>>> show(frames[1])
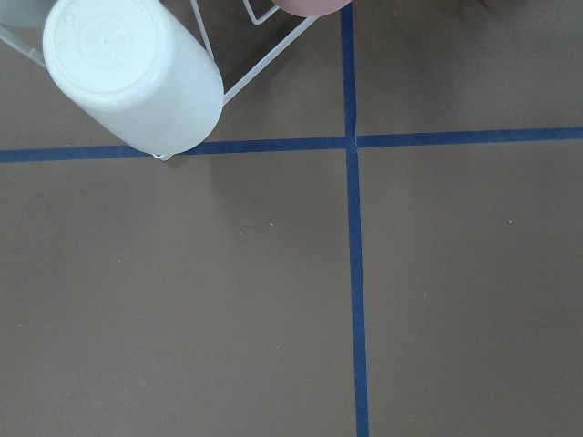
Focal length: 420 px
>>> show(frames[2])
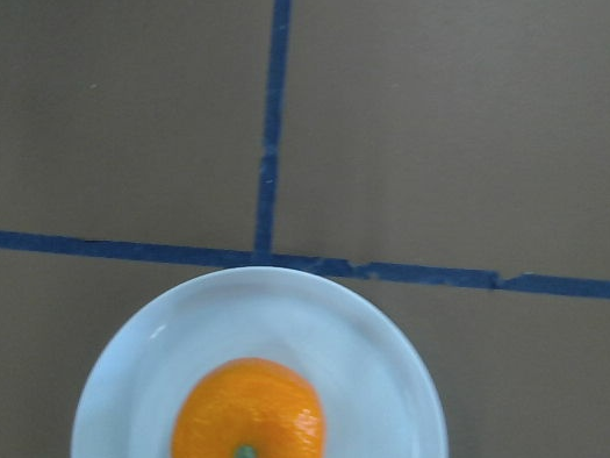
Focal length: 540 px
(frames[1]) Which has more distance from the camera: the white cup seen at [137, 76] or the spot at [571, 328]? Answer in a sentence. Ranking the spot at [571, 328] and the white cup seen at [137, 76] by depth, the farther comes out as the spot at [571, 328].
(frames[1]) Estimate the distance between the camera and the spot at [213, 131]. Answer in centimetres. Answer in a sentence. The spot at [213, 131] lies at roughly 33.8 cm from the camera.
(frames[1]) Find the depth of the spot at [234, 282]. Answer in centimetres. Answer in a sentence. The spot at [234, 282] has a depth from the camera of 34.0 cm.
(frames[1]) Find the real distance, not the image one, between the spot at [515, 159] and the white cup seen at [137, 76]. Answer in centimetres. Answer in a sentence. The distance from the spot at [515, 159] to the white cup seen at [137, 76] is 29.2 cm.
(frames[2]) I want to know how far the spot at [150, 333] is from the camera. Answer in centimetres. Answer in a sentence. The spot at [150, 333] is at a depth of 24.8 cm.
